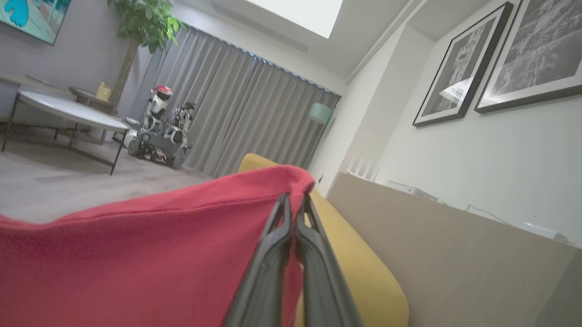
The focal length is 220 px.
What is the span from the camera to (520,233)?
0.391 metres

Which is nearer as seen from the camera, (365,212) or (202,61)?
(365,212)

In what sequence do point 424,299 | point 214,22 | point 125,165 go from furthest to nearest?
1. point 214,22
2. point 125,165
3. point 424,299

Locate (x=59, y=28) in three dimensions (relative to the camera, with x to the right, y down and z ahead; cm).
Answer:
(-222.0, -147.1, 199.1)

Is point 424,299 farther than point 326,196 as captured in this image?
No

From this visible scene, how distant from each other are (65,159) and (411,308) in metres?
2.679

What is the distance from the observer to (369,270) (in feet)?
1.721

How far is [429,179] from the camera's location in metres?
1.129

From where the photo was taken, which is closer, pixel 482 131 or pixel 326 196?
pixel 482 131

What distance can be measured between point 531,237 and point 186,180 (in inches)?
120.22

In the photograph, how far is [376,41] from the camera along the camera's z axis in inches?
95.23

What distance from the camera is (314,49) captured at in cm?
318.2

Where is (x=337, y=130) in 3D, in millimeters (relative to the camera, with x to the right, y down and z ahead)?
(542, -612, 2657)

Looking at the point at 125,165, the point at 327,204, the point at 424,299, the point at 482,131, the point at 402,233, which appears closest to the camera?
the point at 424,299

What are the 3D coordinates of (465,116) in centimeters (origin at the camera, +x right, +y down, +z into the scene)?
(84.2, -31.3, 106.1)

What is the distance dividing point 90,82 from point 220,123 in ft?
5.434

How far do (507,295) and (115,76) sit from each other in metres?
4.145

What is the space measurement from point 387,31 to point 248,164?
2.019 m

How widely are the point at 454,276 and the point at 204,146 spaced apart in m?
3.680

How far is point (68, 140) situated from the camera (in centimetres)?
228.8

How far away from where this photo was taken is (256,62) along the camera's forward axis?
3542 millimetres

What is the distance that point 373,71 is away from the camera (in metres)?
2.120

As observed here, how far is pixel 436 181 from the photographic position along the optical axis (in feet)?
3.529
